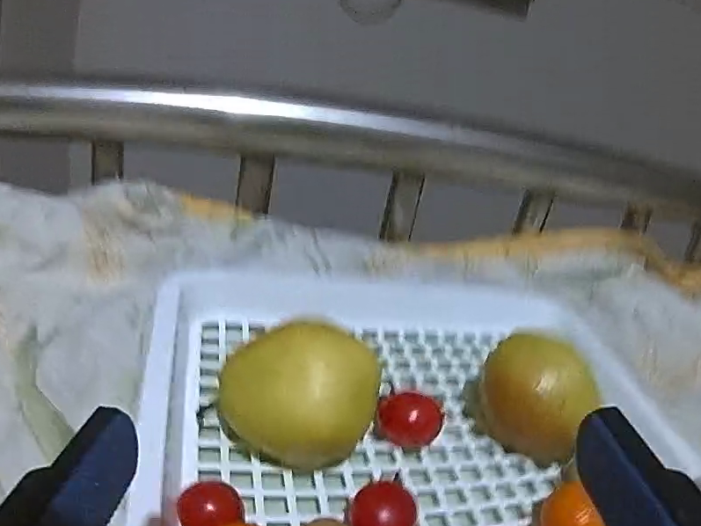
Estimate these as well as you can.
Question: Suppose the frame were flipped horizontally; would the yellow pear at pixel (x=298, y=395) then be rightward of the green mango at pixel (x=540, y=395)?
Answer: yes

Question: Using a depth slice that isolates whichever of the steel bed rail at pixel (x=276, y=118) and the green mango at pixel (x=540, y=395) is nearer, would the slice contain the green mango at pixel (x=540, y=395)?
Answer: yes

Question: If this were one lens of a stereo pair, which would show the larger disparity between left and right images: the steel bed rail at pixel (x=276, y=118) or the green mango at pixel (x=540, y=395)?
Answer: the green mango

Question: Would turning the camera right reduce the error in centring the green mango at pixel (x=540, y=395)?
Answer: yes

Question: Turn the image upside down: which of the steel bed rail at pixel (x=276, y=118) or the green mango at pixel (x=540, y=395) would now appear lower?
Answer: the steel bed rail

